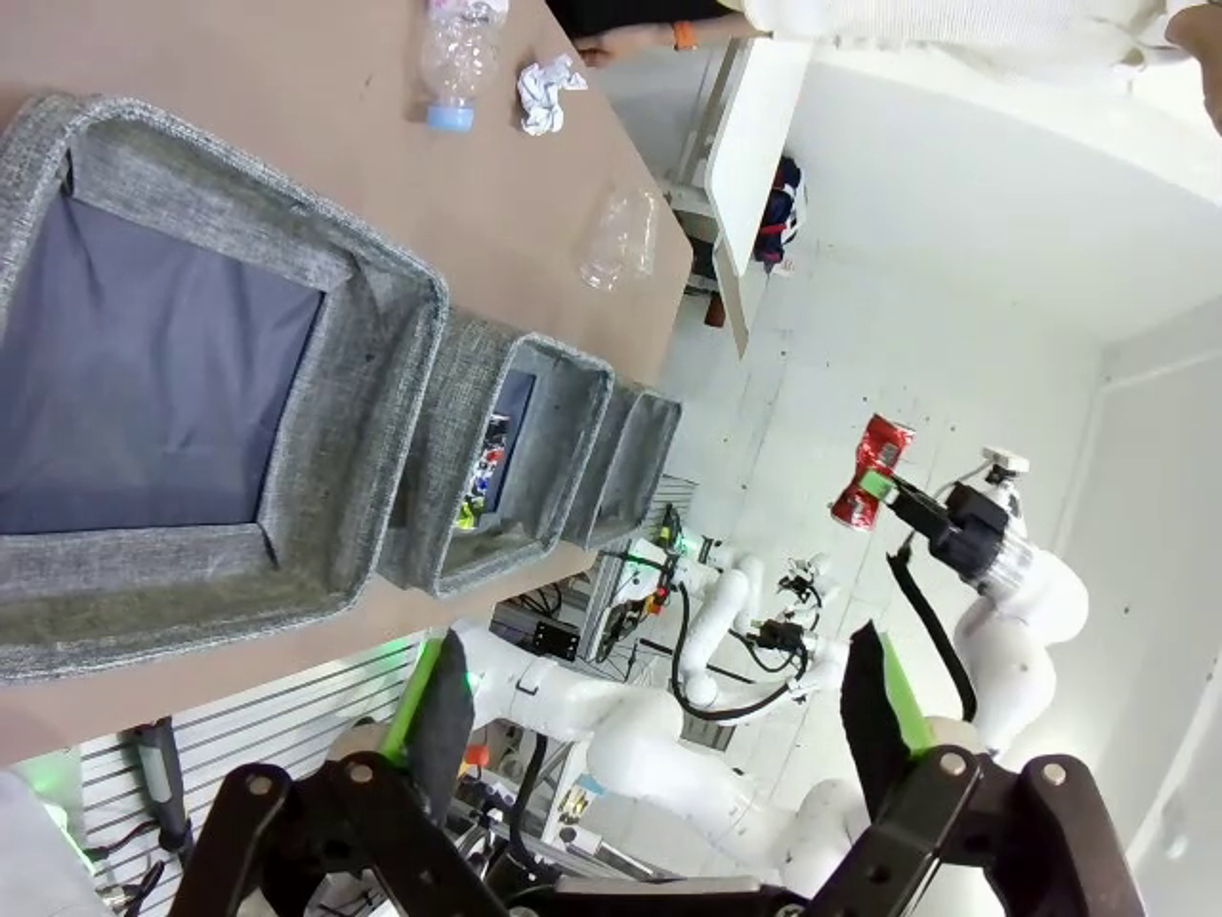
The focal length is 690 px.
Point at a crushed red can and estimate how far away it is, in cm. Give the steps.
Location: (884, 440)
Edge pixels: (848, 526), (893, 422)
Apparent size = sqrt((893 - 848)^2 + (526 - 422)^2) = 113 px
Physical size ≈ 12.1 cm
Depth = focal length * physical size / apparent size = 690 * 12.1 / 113 = 73.9 cm
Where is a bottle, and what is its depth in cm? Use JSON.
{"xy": [461, 42], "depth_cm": 38.4}
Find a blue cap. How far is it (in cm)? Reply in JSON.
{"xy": [443, 115], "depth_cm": 41.3}
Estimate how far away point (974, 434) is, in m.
3.551
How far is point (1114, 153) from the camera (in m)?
1.702
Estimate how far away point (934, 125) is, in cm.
205.2
